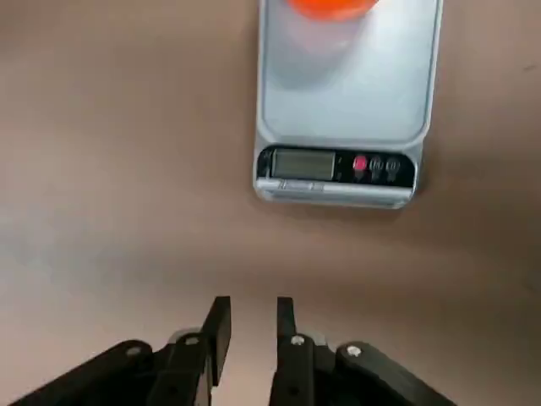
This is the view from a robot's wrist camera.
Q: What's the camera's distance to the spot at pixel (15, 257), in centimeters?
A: 35.4 cm.
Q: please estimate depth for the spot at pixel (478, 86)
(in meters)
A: 0.293 m.
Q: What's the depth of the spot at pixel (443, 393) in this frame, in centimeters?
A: 34.2 cm.
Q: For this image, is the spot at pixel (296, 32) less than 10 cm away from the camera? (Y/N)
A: N.
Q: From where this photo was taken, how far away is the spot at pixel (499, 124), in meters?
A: 0.296 m.
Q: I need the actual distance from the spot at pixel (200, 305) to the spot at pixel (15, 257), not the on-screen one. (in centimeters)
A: 21.0 cm.
